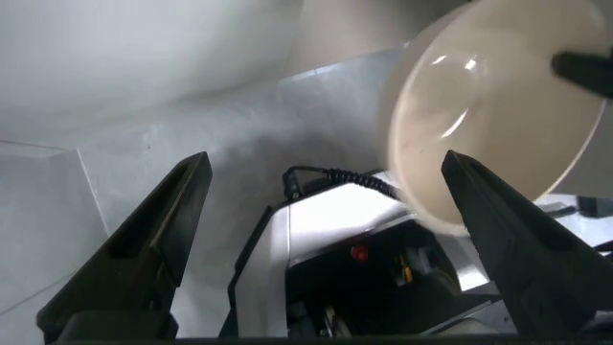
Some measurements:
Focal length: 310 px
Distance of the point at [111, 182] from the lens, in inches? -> The camera is 26.0 in from the point at [111, 182].
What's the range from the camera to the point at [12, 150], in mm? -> It's 394 mm away.
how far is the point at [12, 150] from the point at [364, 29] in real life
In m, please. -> Around 0.615 m, point to point.
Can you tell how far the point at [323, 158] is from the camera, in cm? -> Its depth is about 75.1 cm.
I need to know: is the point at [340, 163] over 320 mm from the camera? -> Yes
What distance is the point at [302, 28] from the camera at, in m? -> The camera is 0.607 m from the point at [302, 28].
